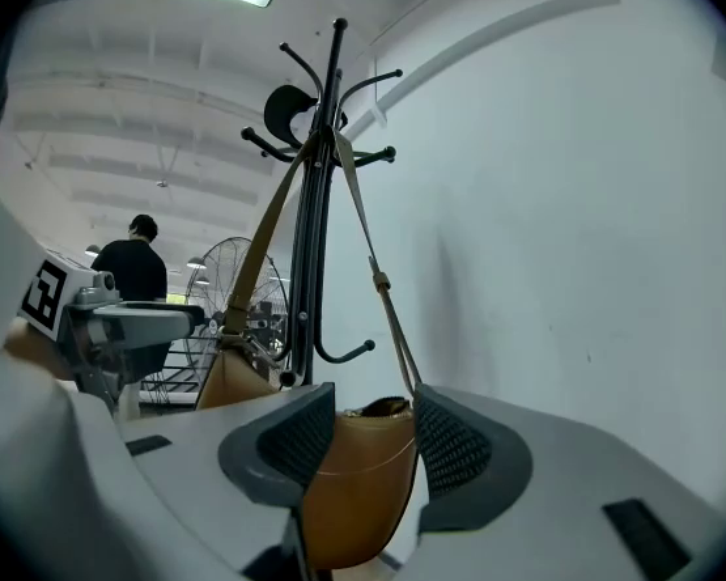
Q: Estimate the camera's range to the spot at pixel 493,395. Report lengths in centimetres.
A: About 35.6 cm from the camera.
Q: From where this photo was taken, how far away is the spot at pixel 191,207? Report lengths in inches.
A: Close to 125.9 in.
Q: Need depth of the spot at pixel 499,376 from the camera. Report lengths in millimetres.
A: Somewhere near 357 mm.
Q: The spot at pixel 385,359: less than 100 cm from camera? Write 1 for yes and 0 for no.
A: 1
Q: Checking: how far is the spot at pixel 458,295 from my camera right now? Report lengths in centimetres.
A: Close to 46.4 cm.
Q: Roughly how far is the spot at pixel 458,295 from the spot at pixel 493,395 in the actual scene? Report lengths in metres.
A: About 0.250 m apart.
